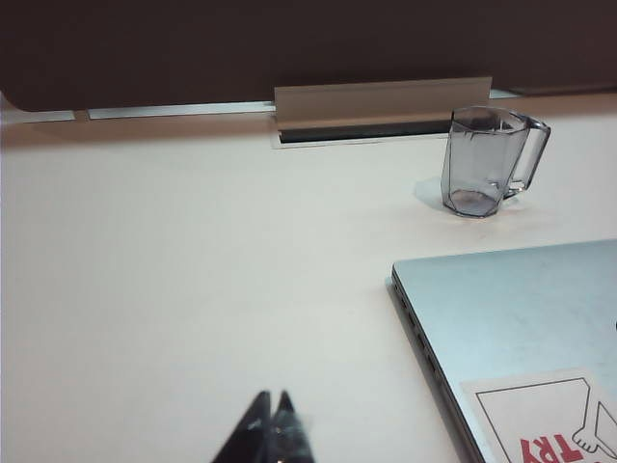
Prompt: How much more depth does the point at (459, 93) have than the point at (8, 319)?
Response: ~389 mm.

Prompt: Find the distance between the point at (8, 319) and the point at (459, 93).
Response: ~709 mm.

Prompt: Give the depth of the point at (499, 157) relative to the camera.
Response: ~448 mm.

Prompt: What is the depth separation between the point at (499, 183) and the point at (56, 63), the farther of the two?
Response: ~192 mm.

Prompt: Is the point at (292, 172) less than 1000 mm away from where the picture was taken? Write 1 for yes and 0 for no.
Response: 1

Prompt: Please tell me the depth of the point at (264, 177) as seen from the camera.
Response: ~574 mm.

